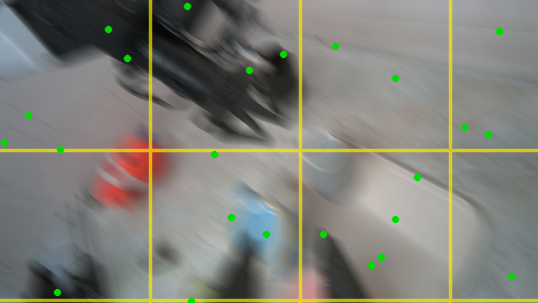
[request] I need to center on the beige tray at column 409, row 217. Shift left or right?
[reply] right
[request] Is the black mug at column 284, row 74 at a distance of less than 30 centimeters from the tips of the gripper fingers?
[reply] no
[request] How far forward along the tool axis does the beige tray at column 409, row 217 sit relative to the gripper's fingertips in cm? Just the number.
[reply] 16.1
